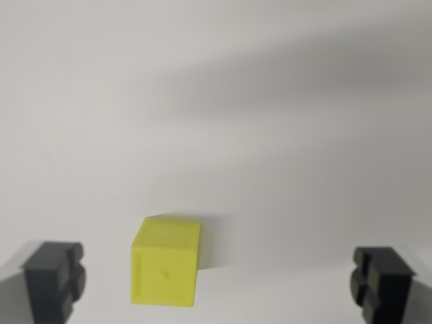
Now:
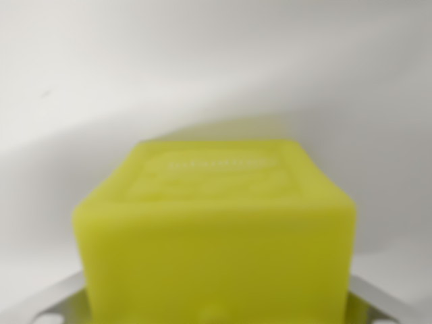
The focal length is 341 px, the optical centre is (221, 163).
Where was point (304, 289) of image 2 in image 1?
[184, 271]
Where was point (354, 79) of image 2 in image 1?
[220, 207]
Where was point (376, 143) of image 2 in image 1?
[227, 228]
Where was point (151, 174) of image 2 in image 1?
[150, 236]
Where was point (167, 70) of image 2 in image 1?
[158, 197]
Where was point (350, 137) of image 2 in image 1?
[218, 225]
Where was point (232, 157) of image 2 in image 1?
[174, 231]
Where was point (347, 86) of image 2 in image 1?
[217, 209]
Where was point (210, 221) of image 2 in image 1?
[163, 252]
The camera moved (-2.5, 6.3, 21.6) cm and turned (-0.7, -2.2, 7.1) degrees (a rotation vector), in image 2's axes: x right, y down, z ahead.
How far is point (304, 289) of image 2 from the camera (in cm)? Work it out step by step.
Same point in image 1: (184, 271)
Lens distortion: small
Without the rotation = (184, 271) rotated by (0.7, 2.2, -7.1) degrees = (211, 269)
Shift in x = 211 − 304 = -93 px
Pixels from centre = 211 − 221 = -10 px
Depth = (focal length × move right − pixels from centre × move ahead) ÷ shift = (341 × (-2.5) − (-10) × 21.6) ÷ (-93) = (-852.5 − (-216)) ÷ (-93) = -636.5 ÷ (-93) = 6.8 cm
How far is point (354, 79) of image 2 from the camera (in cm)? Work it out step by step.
Same point in image 1: (220, 207)
Lens distortion: small
Without the rotation = (220, 207) rotated by (0.7, 2.2, -7.1) degrees = (238, 202)
Shift in y = 202 − 79 = 123 px
Pixels from centre = 202 − 163 = 39 px
Depth = (focal length × move down − pixels from centre × move ahead) ÷ shift = (341 × 6.3 − 39 × 21.6) ÷ 123 = (2148.3 − 842.4) ÷ 123 = 1305.9 ÷ 123 = 10.6 cm
